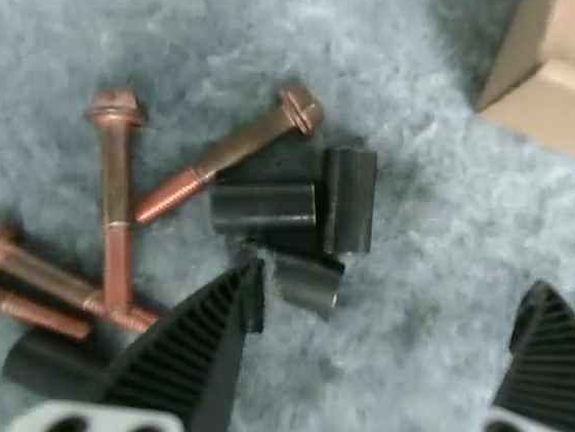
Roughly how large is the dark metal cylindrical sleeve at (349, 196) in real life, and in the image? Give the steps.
Actual size ≈ 3.2 cm
Opposite edges: (349, 252), (350, 149)
Size in the image = sqrt((350 - 349)^2 + (252 - 149)^2) = 103 px
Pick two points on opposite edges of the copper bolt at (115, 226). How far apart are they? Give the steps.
Actual size ≈ 7.3 cm
Opposite edges: (115, 90), (115, 311)
Size in the image = 311 - 90 = 221 px
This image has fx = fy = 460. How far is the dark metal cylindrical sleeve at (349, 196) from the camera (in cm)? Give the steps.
Distance = focal length * actual size / size in the image = 460 * 3.2 / 103 = 14.3 cm
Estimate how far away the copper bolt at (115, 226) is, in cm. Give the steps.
Distance = focal length * actual size / size in the image = 460 * 7.3 / 221 = 15.2 cm
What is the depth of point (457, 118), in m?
0.157
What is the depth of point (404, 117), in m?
0.158
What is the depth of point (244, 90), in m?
0.161
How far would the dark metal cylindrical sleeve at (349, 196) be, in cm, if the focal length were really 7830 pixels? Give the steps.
Distance = focal length * actual size / size in the image = 7830 * 3.2 / 103 = 243.3 cm
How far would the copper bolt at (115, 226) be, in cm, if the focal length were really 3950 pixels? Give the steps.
Distance = focal length * actual size / size in the image = 3950 * 7.3 / 221 = 130.5 cm
